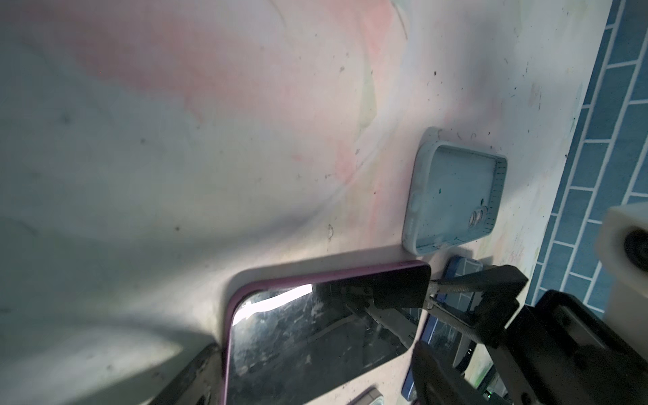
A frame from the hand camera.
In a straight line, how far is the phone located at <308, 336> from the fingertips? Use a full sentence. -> Measured at the fingertips, my distance to the phone located at <308, 336> is 28 millimeters.
